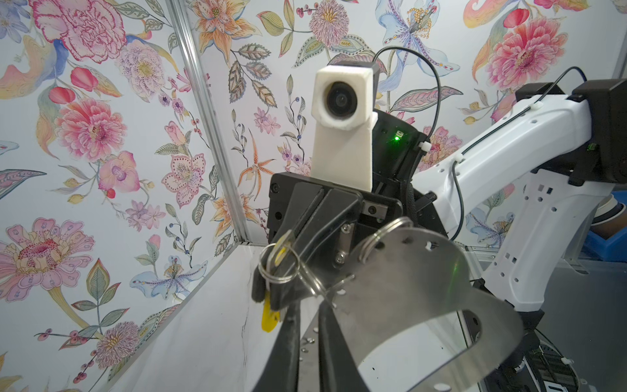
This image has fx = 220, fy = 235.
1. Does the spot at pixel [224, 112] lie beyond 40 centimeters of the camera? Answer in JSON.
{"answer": true}
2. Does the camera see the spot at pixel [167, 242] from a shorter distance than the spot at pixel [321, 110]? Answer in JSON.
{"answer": false}
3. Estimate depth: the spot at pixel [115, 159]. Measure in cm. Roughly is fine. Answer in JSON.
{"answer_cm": 53}
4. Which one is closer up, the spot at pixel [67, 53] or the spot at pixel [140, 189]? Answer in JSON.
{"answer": "spot at pixel [67, 53]"}
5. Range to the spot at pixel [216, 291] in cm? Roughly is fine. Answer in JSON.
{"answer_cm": 67}
